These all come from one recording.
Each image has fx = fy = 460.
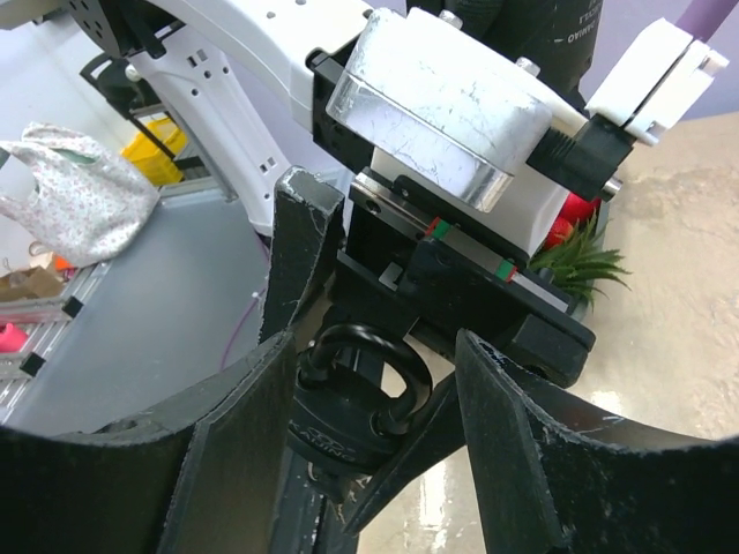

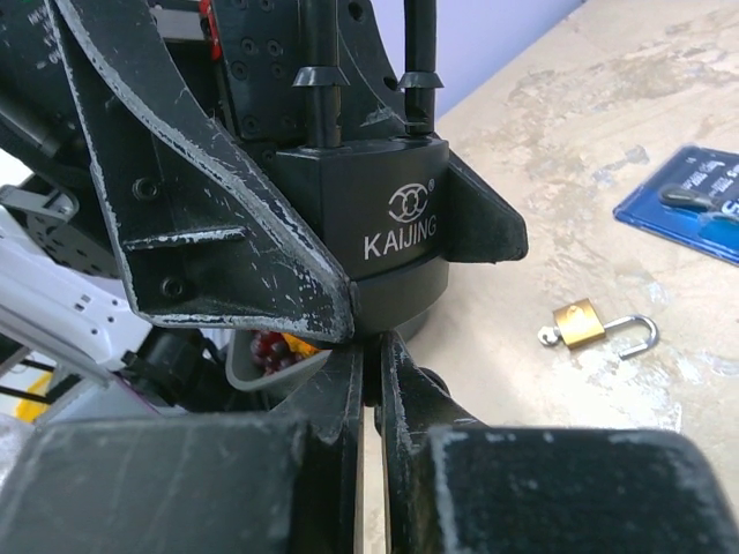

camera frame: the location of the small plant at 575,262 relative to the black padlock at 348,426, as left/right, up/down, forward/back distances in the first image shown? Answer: right by 7.3 in, then up by 2.9 in, then forward by 9.1 in
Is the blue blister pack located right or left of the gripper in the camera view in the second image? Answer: right
